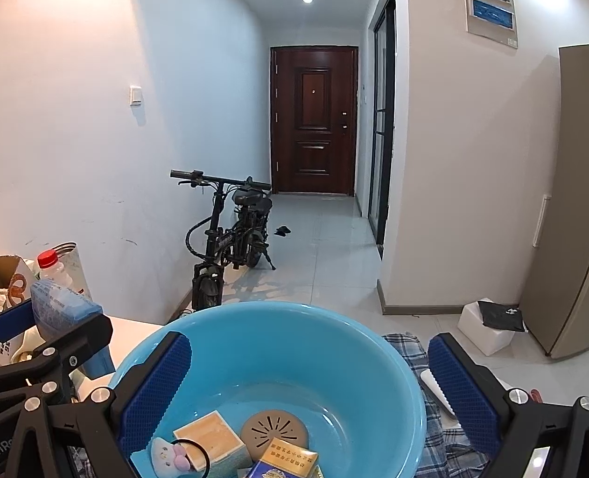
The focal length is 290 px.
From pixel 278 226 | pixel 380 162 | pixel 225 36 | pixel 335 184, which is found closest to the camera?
pixel 225 36

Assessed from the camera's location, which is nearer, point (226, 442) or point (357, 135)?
point (226, 442)

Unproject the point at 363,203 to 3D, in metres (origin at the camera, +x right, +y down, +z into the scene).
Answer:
(0.822, -0.427, 3.335)

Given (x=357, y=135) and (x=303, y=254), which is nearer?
(x=303, y=254)

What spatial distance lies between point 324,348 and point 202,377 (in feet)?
0.531

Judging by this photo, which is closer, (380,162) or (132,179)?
(132,179)

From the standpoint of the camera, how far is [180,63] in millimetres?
1387

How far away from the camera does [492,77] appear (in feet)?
3.315

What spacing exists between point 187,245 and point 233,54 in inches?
73.37

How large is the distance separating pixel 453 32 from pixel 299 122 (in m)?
2.843

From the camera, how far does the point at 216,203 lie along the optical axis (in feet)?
4.303

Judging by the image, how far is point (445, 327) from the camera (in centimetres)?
146.6

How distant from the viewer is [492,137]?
113.7 centimetres

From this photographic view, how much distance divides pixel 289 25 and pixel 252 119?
61.54 inches

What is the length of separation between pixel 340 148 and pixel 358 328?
371.4cm

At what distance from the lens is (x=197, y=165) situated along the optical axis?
1821 millimetres

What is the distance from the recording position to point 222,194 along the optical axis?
130.3 cm

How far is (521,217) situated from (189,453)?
1778 millimetres

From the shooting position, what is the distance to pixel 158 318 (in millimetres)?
1405

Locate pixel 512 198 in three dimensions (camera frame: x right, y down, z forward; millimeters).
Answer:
(1188, -237, 1231)

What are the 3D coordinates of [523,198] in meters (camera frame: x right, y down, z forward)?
(1.271, -0.245, 1.214)

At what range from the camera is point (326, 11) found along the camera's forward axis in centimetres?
254.4

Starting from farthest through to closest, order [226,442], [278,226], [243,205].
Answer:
1. [278,226]
2. [243,205]
3. [226,442]
